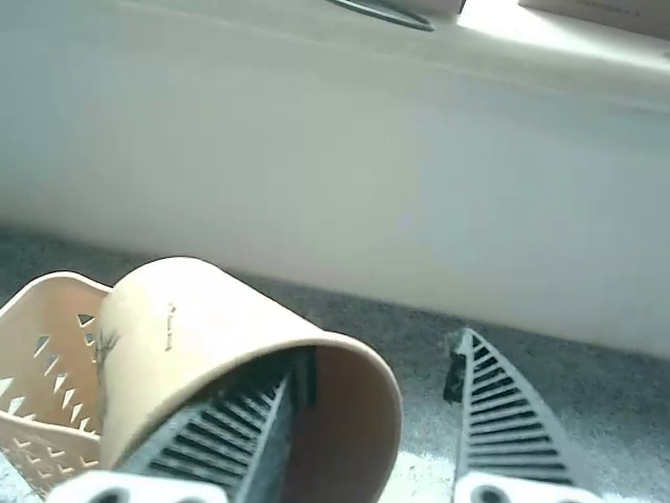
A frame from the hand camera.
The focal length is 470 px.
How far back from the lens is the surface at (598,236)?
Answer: 39 centimetres
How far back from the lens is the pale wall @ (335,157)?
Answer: 38 centimetres
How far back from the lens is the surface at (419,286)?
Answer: 46 centimetres
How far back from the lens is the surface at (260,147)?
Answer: 39 centimetres
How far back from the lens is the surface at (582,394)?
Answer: 42 centimetres
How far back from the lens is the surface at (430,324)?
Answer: 46 centimetres
